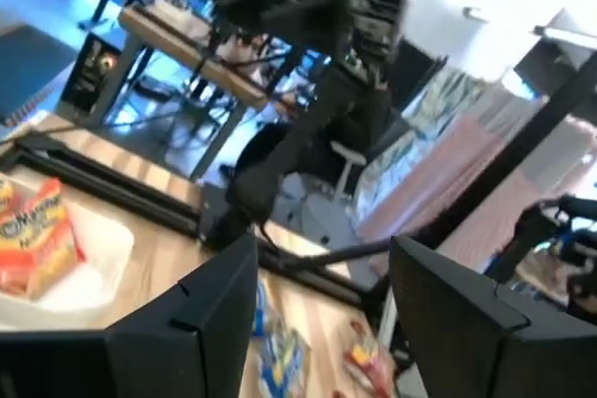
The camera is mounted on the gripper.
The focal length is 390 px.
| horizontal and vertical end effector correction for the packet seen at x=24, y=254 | Left: 27.9 cm / down: 14.1 cm. |
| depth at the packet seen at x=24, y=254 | 38.7 cm. |
